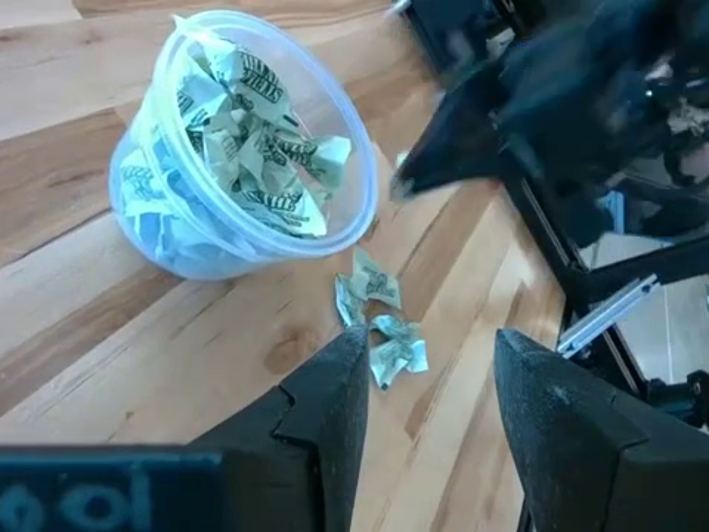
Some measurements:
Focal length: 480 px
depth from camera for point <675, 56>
~19.2 cm.

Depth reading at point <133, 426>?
~20.7 cm.

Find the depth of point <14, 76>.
~22.0 cm.

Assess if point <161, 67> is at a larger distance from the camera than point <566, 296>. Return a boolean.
False

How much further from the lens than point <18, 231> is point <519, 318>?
~29.0 cm.

